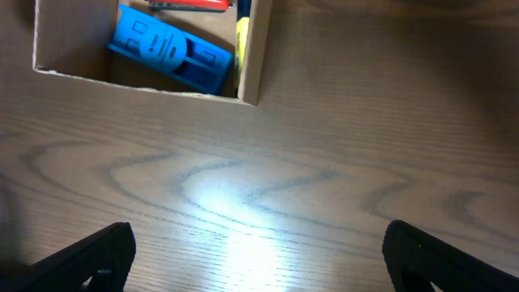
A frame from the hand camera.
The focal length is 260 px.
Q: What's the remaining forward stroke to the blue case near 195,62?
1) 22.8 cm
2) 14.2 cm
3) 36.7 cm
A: 1
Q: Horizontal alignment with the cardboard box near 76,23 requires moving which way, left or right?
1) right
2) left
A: 2
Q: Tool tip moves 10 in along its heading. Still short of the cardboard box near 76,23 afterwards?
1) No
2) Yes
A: 1
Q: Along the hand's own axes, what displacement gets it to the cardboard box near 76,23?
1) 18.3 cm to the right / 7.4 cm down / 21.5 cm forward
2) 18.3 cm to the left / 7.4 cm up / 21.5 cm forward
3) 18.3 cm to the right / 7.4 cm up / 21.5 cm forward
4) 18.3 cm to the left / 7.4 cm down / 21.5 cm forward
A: 2
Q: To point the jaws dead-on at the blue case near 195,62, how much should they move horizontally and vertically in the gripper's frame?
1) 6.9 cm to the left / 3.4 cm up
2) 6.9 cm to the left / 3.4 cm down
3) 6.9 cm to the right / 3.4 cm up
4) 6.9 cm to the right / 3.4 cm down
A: 1
